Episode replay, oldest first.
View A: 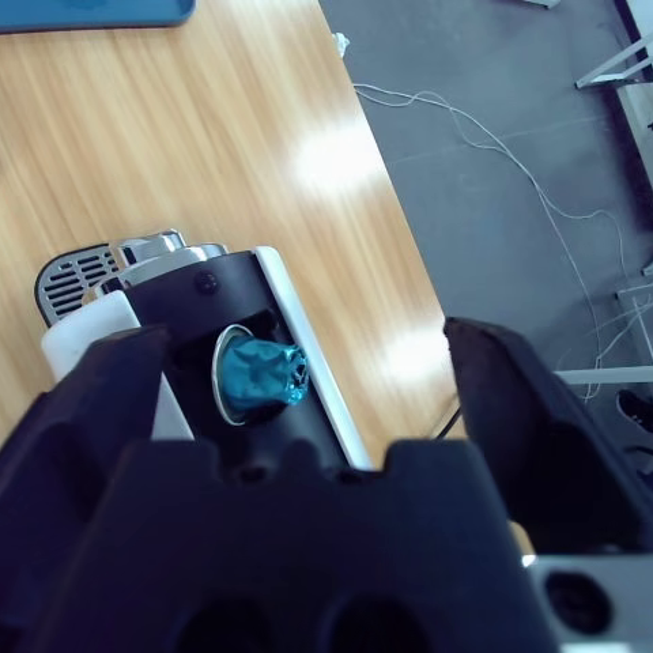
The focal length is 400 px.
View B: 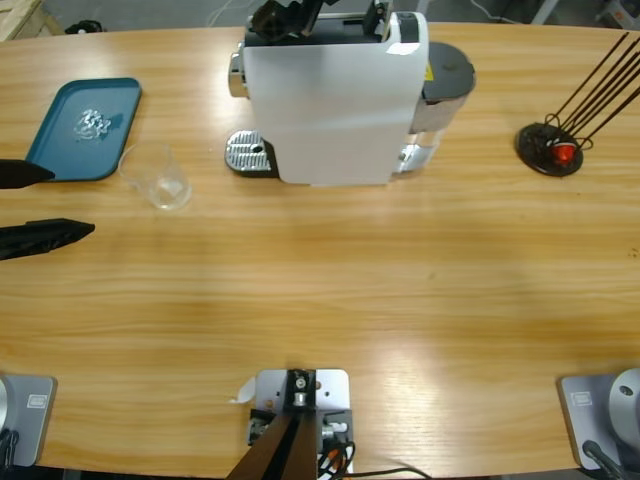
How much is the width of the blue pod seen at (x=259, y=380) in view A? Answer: 0.03 metres
